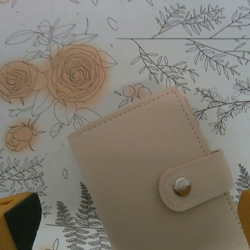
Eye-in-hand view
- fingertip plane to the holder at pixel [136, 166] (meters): 0.019
